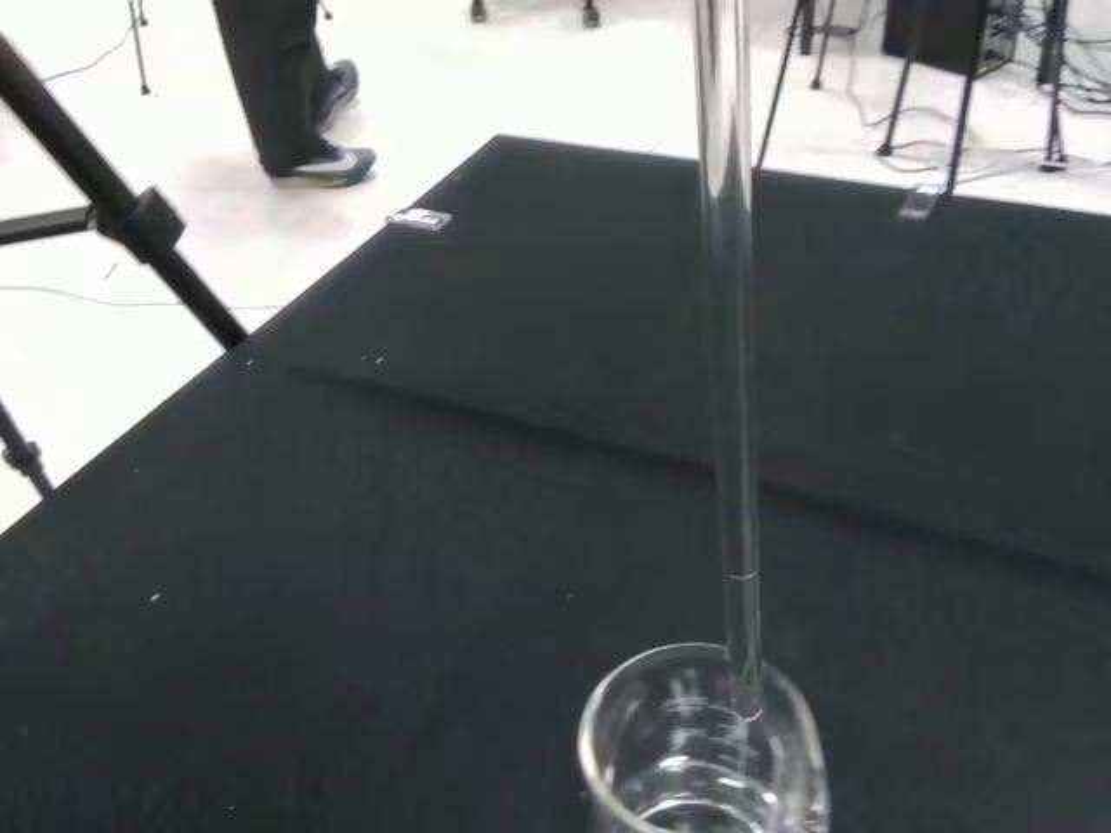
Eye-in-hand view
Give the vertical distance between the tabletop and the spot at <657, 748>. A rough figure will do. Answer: 54 millimeters
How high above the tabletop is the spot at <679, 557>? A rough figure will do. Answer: 0 millimeters
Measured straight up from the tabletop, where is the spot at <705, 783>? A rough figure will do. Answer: 38 millimeters
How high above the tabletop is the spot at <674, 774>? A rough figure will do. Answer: 40 millimeters
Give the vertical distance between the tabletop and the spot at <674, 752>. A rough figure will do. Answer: 49 millimeters
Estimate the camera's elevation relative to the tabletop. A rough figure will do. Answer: 364 millimeters
